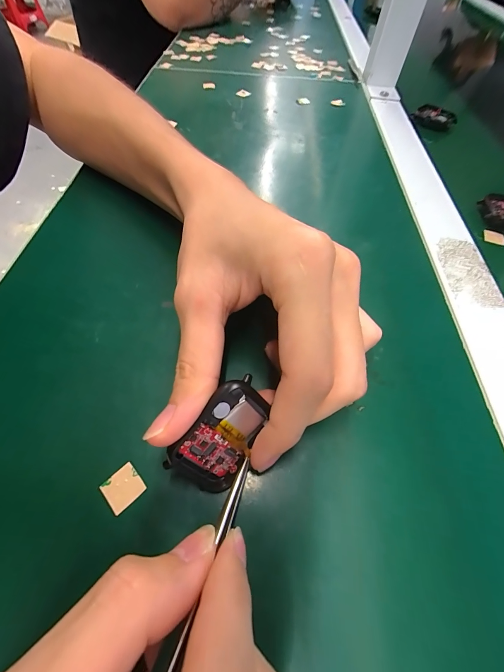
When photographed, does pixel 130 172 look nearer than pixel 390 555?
No

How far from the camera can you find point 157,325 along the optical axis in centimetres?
17.3

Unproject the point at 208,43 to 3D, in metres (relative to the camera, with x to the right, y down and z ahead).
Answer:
(-0.075, -0.503, 0.486)

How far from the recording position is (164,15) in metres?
0.523

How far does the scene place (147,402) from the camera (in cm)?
14.7

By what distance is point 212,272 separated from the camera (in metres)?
0.125

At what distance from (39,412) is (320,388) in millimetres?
140

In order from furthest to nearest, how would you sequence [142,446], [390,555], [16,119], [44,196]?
[44,196], [16,119], [390,555], [142,446]

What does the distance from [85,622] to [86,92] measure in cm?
31.9

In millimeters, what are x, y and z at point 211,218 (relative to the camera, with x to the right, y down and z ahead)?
(-20, -58, 139)

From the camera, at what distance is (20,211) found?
1.426m

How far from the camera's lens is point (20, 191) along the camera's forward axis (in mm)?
1413

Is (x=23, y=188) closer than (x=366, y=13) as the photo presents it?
No

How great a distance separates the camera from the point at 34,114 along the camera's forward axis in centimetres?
24.3

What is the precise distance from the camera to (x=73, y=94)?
229 millimetres

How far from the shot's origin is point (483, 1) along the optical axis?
0.755m

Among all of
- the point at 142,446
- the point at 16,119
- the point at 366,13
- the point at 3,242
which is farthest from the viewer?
the point at 3,242

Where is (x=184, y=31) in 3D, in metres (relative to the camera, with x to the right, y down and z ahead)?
(-0.120, -0.542, 0.504)

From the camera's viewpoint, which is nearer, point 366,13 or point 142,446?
point 142,446

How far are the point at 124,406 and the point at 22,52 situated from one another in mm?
302

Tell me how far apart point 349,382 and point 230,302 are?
6.1cm

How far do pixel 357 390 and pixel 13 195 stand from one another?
1917 millimetres

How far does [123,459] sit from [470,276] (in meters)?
0.248
